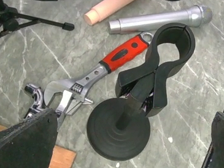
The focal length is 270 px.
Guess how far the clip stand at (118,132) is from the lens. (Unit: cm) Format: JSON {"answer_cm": 44.7}
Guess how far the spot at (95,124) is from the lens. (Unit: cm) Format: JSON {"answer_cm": 45.1}
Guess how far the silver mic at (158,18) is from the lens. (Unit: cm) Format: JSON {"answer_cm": 54.7}
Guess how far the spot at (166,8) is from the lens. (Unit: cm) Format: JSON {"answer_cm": 59.9}
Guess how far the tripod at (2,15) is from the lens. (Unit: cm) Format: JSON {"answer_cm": 44.6}
